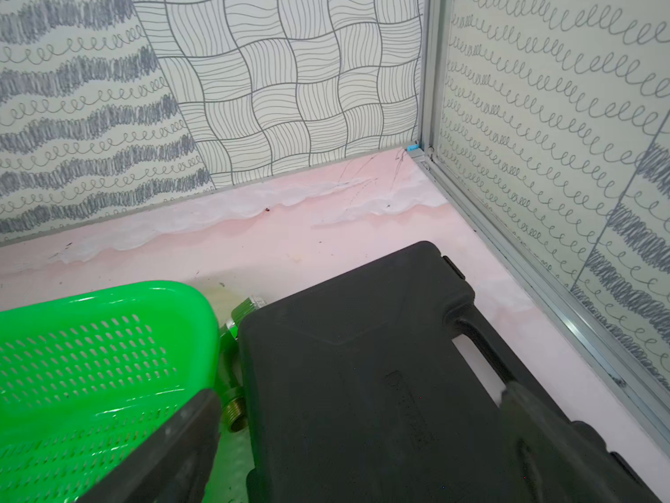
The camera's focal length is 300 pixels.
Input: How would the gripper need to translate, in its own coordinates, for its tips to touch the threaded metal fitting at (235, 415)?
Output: Left 0.093 m; down 0.133 m; forward 0.083 m
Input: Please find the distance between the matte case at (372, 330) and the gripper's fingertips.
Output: 0.126 m
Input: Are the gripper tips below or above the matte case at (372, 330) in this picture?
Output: Below
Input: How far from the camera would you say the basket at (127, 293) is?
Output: 0.220 m
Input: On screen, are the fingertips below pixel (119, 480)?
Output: No
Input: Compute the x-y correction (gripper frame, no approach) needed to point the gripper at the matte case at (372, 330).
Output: Right 0.011 m; down 0.072 m
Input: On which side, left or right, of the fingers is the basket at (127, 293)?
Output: Left
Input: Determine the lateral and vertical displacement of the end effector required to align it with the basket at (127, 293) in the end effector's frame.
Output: Left 0.171 m; down 0.049 m
